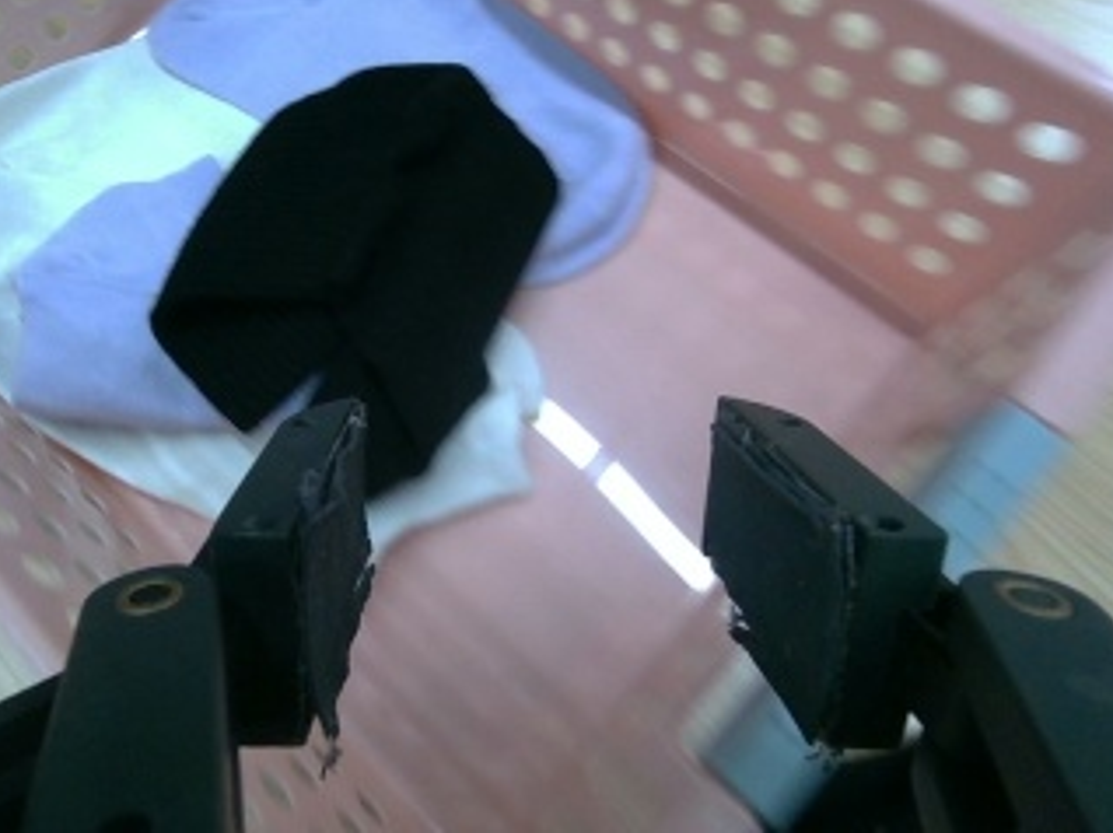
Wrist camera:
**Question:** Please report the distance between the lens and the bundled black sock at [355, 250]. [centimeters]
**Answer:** The bundled black sock at [355, 250] has a depth from the camera of 20.3 centimeters.

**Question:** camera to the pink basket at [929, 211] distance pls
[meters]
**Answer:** In this image, the depth of the pink basket at [929, 211] is roughly 0.183 meters.

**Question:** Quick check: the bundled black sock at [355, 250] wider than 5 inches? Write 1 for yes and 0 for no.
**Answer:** 0

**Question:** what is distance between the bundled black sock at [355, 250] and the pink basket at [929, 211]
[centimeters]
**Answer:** The segment joining the bundled black sock at [355, 250] and the pink basket at [929, 211] has a length of 14.4 centimeters.

